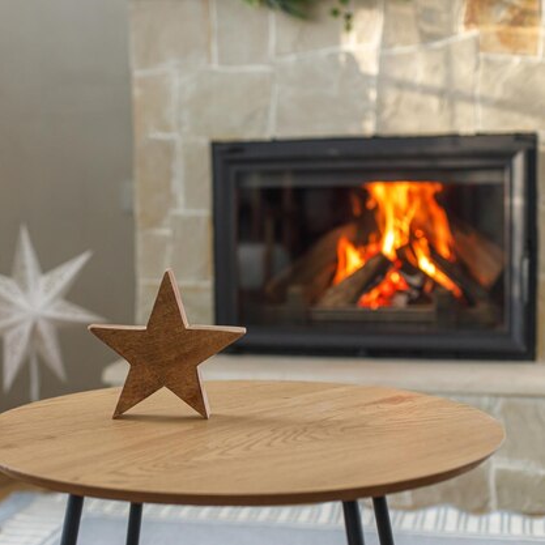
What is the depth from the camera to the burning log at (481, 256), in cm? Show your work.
Opposite edges: (452, 226), (500, 275)
Physical size parallel to the image plane ≈ 17.8 cm
Apparent size = √((500 − 452)² + (275 − 226)²) = 69 px
Focal length ≈ 1160 px
Depth = focal length × physical size / apparent size = 1160 × 17.8 / 69 = 299.2 cm
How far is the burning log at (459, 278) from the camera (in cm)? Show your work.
Opposite edges: (431, 246), (477, 303)
Physical size parallel to the image plane ≈ 19.1 cm
Apparent size = √((477 − 431)² + (303 − 246)²) = 73 px
Depth = focal length × physical size / apparent size = 1160 × 19.1 / 73 = 303.5 cm
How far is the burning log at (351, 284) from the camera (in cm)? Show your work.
Opposite edges: (320, 307), (388, 259)
Physical size parallel to the image plane ≈ 22.3 cm
Apparent size = √((388 − 320)² + (307 − 259)²) = 83 px
Depth = focal length × physical size / apparent size = 1160 × 22.3 / 83 = 311.7 cm
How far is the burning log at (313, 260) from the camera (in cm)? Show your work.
Opposite edges: (267, 299), (356, 224)
Physical size parallel to the image plane ≈ 31.4 cm
Apparent size = √((356 − 267)² + (299 − 224)²) = 116 px
Depth = focal length × physical size / apparent size = 1160 × 31.4 / 116 = 314.0 cm
